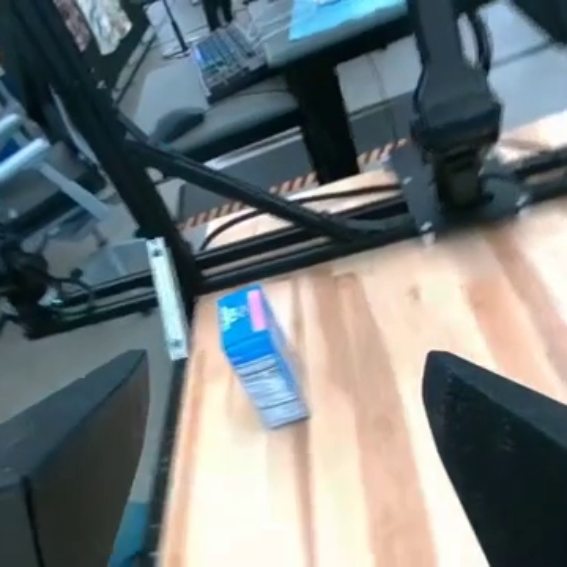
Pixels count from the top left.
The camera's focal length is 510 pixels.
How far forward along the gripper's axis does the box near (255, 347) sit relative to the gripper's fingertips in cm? 29.2 cm
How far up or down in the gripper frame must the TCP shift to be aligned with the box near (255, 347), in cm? down by 14.4 cm
